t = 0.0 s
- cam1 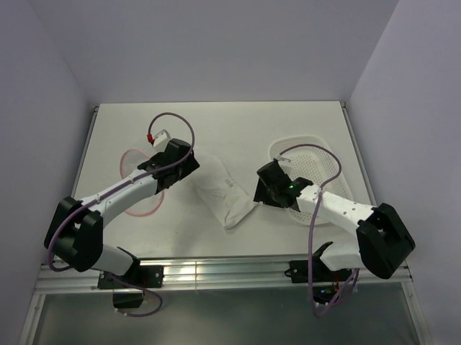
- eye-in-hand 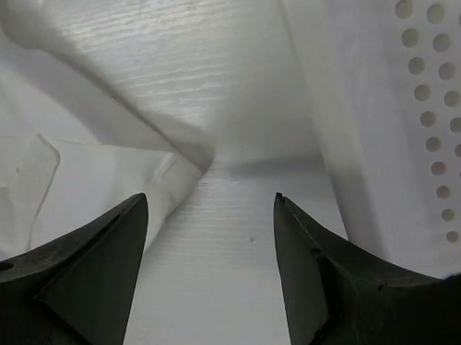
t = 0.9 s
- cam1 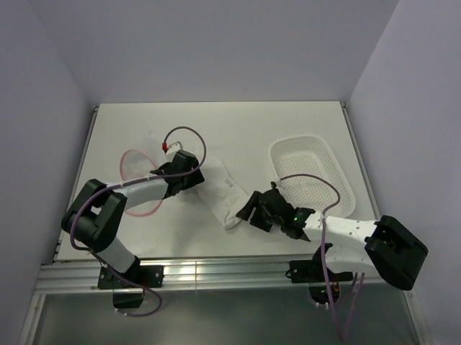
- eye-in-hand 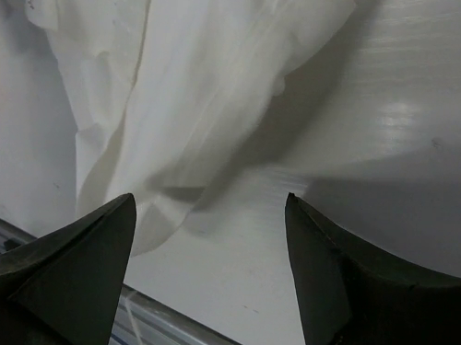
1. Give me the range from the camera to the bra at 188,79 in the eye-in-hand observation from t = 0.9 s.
12.2 cm
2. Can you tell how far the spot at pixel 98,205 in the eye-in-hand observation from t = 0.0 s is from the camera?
18.5 cm
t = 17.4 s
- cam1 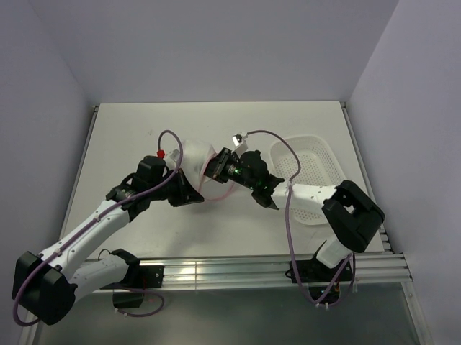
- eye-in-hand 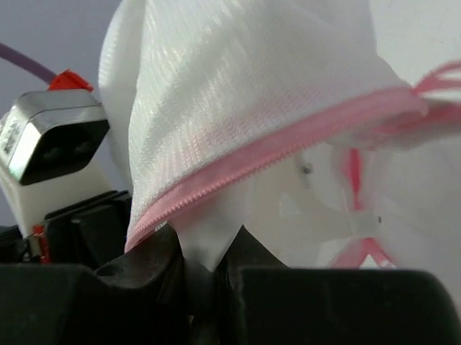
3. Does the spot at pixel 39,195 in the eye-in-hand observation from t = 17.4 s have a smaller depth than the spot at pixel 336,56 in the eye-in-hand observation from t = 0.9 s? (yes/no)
no
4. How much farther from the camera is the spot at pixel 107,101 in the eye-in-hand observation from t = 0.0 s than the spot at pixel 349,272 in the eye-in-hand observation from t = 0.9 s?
11.6 cm
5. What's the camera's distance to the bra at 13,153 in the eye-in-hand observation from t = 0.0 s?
19.0 cm
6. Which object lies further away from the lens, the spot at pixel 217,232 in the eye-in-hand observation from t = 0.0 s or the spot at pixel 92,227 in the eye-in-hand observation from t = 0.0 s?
the spot at pixel 217,232 in the eye-in-hand observation from t = 0.0 s
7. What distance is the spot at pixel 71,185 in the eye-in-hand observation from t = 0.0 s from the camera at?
18.9 cm
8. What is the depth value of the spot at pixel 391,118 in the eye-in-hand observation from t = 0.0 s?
16.1 cm
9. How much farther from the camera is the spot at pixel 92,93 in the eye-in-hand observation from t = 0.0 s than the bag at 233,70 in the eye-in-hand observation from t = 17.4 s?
10.3 cm
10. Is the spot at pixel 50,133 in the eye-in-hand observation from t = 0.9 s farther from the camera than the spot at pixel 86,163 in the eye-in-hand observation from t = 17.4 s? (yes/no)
yes
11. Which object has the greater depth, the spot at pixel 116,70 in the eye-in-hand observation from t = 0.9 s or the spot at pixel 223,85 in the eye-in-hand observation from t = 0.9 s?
the spot at pixel 116,70 in the eye-in-hand observation from t = 0.9 s
